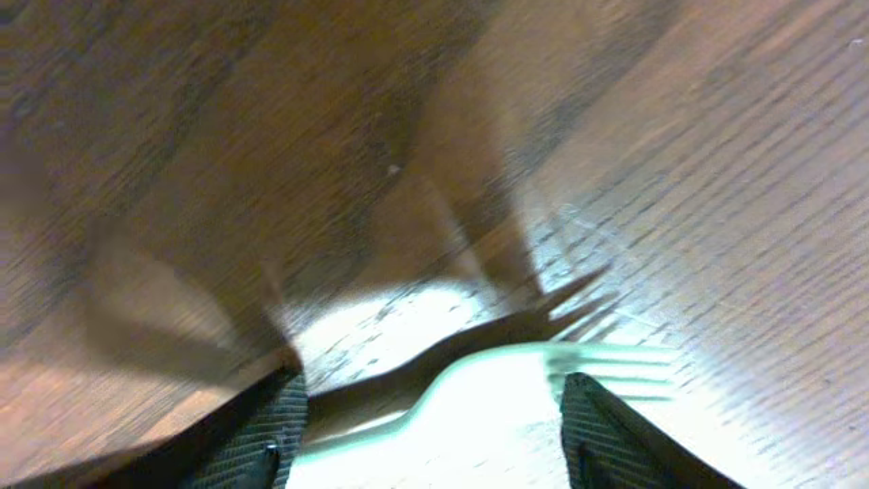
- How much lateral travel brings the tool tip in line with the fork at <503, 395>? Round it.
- 2 cm right
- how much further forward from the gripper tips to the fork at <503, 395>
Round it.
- about 1 cm
